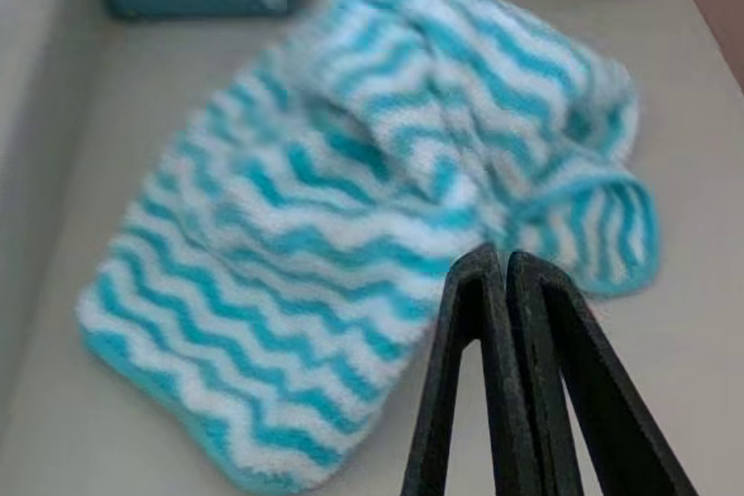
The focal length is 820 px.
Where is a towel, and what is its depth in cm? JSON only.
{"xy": [418, 136], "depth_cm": 28.4}
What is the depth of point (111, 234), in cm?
37.8
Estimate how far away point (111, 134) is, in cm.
41.4
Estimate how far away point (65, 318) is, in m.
0.350
